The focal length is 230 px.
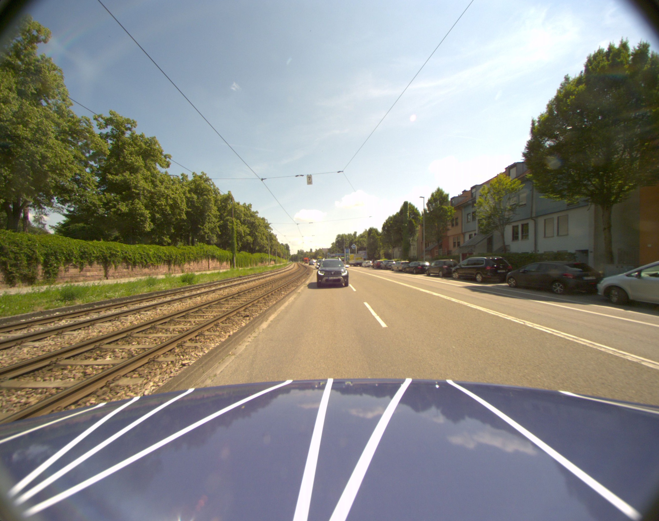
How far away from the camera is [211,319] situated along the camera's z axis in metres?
6.89

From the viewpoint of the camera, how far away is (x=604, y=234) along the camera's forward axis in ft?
42.4

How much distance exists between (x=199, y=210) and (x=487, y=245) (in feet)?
128

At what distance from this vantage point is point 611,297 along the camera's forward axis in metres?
8.27

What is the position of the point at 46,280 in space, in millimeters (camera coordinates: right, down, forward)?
(-16111, 964, 13105)

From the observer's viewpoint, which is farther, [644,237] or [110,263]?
[110,263]

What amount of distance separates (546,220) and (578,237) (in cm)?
304

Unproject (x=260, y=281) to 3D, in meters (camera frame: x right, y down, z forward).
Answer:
(-5.69, 1.47, 18.76)

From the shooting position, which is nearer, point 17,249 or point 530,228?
point 17,249

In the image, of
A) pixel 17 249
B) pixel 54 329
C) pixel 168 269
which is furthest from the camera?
pixel 168 269

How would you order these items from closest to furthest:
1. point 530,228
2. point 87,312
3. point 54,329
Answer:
point 54,329, point 87,312, point 530,228

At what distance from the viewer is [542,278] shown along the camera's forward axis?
11193mm

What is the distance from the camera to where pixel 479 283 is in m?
16.0

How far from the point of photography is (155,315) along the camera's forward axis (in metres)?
7.33

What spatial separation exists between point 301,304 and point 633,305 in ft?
37.7

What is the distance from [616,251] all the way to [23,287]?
116 ft

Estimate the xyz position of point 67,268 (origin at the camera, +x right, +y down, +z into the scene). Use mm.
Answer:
(-16098, 317, 14136)

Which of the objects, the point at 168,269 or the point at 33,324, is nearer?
the point at 33,324

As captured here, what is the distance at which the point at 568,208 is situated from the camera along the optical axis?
17026 millimetres

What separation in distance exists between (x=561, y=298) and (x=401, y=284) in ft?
23.9

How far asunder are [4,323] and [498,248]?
3157cm

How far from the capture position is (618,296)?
26.3 feet

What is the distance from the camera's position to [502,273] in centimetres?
1502
